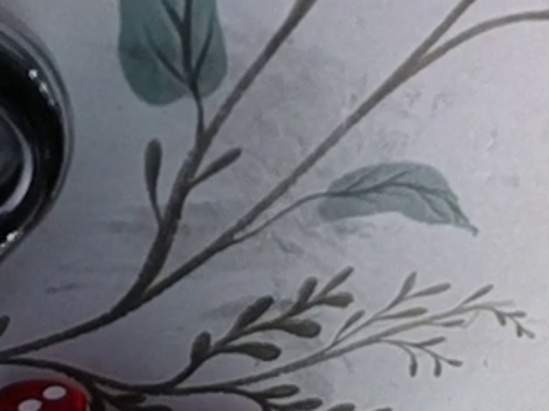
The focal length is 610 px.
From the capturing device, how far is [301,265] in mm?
91

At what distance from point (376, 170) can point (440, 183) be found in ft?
0.036

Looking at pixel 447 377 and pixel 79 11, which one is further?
pixel 447 377

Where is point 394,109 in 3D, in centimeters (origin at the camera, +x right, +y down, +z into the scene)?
(1.7, -1.4, 8.6)

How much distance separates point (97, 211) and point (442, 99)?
0.053 m

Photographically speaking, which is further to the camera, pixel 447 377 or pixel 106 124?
pixel 447 377

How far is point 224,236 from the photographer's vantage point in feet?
0.285

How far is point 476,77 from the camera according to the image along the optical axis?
0.088m

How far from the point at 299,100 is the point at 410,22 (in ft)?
0.065

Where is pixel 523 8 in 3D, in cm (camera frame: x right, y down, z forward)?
(3.9, -3.0, 8.6)

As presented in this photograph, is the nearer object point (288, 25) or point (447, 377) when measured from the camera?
point (288, 25)

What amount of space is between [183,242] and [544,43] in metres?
0.064

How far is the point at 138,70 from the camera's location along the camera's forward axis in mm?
77

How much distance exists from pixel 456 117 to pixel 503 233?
22 millimetres

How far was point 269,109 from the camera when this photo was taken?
83 millimetres

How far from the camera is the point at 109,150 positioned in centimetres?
8.0

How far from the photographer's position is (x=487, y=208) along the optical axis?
3.73 inches

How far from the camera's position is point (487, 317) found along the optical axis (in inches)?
4.01

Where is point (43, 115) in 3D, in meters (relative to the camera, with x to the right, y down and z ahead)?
(-0.025, -0.010, 0.063)

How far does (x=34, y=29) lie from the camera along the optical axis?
0.238 feet
